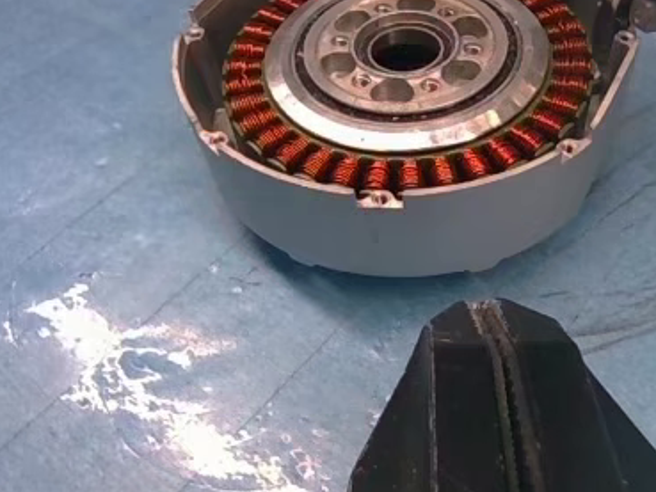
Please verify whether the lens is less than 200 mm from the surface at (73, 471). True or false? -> True
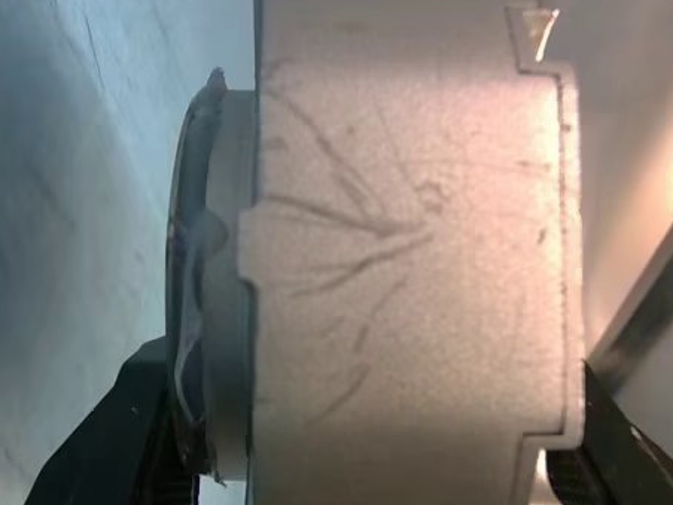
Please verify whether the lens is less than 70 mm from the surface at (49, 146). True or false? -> False
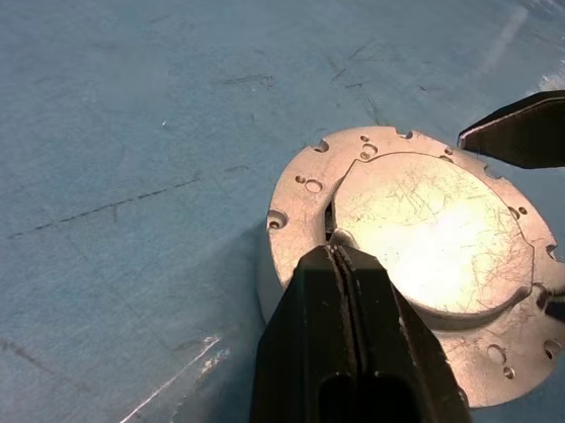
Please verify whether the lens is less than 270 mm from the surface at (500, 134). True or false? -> True
